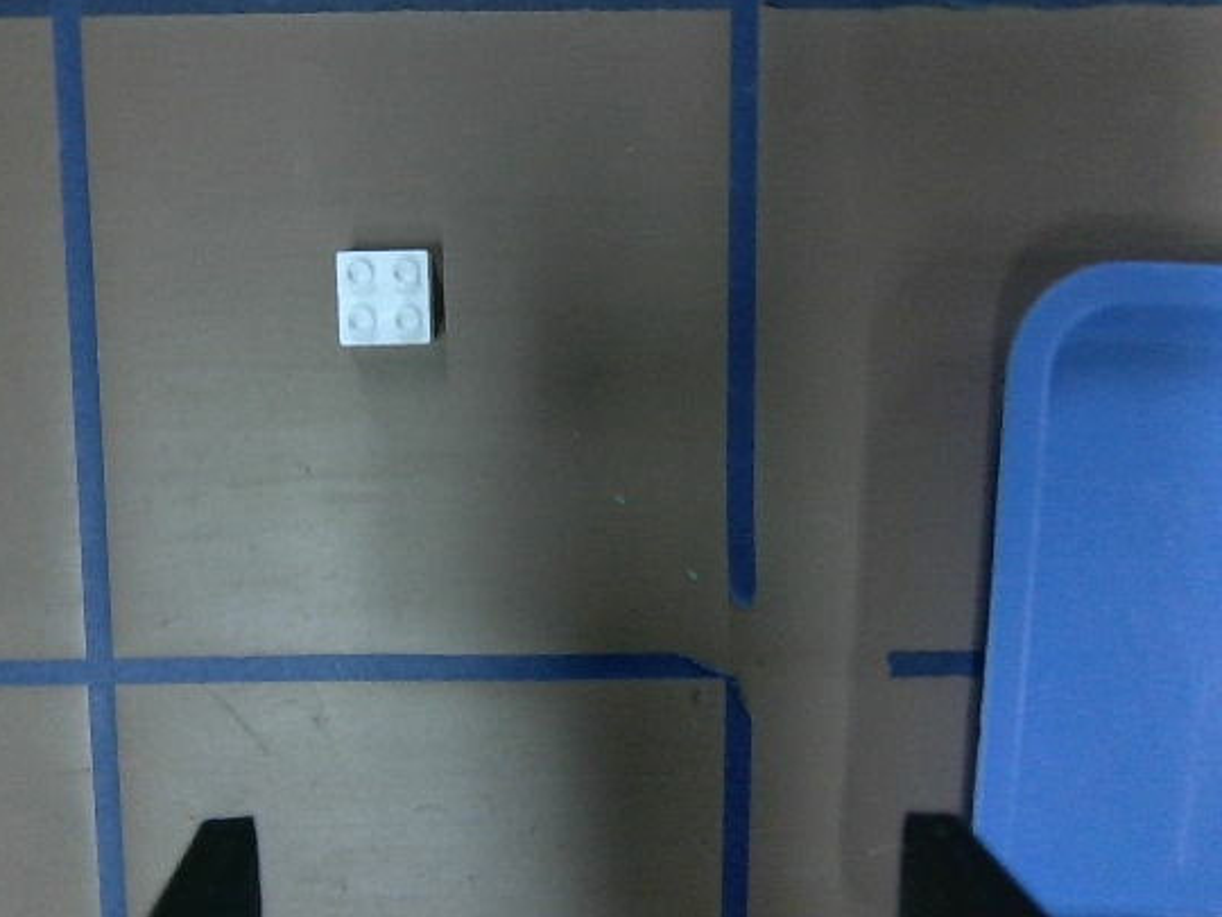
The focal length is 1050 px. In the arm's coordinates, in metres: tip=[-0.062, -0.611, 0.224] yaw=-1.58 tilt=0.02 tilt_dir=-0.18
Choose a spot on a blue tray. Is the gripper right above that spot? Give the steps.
Blue tray: at (1098, 768)
Spot straight below the gripper: (539, 547)
Gap right in the picture ≈ 0.212 m
Gap up in the picture ≈ -0.089 m
Picture right, in the arm's axes = (cos(yaw), sin(yaw)) = (cos(-1.58), sin(-1.58)) = (-0.009, -1.000)
Picture up, in the arm's axes = (-sin(yaw), cos(yaw)) = (1.000, -0.009)
Move = gap right × picture right + gap up × picture up = 0.212 × (-0.009, -1.000) + (-0.089) × (1.000, -0.009) = (-0.091, -0.211) m
New position = tip + move = (-0.062, -0.611) + (-0.091, -0.211) = (-0.153, -0.822) m
Length of the move = √((-0.091)² + (-0.211)²) = 0.230 m
Lined up (within 0.02 m)? 0.230 ≥ 0.02, so no
